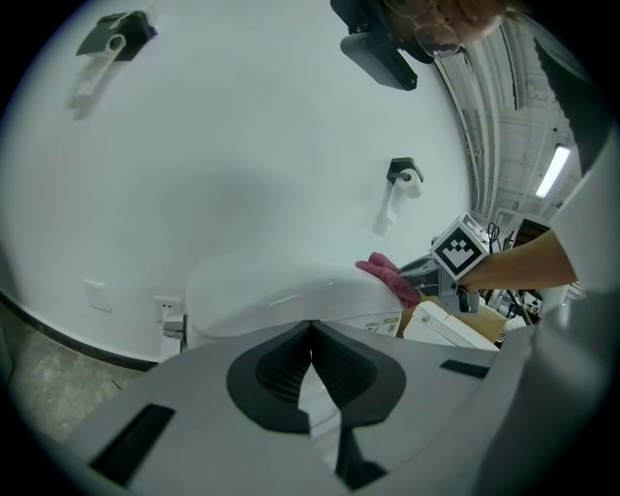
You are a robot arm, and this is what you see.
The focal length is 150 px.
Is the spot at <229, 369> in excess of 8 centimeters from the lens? No
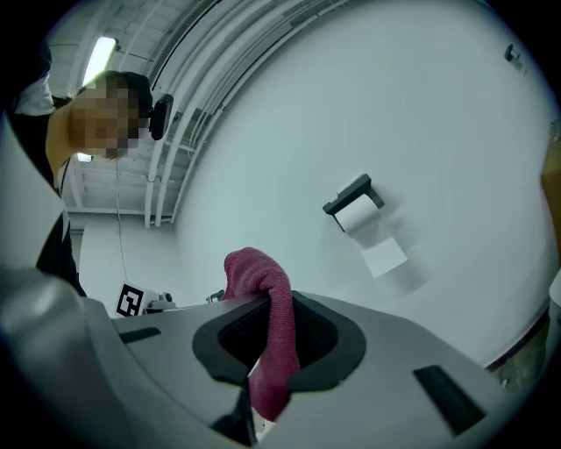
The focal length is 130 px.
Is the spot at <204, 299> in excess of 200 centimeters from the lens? No
